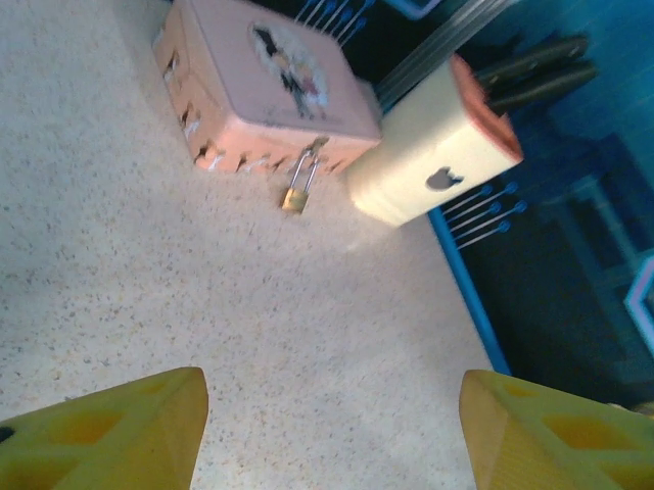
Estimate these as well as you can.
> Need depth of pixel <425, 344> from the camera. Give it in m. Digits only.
0.547
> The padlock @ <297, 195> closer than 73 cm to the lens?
Yep.
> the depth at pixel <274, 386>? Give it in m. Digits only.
0.366
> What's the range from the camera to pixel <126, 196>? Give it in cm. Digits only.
34.8
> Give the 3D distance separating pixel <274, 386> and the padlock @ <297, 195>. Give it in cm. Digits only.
21.6
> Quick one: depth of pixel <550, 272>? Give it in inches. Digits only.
25.5
